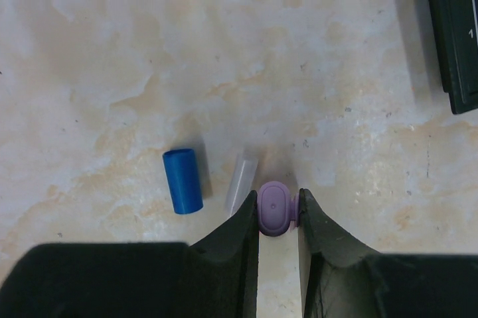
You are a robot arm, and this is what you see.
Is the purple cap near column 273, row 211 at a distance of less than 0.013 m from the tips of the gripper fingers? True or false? false
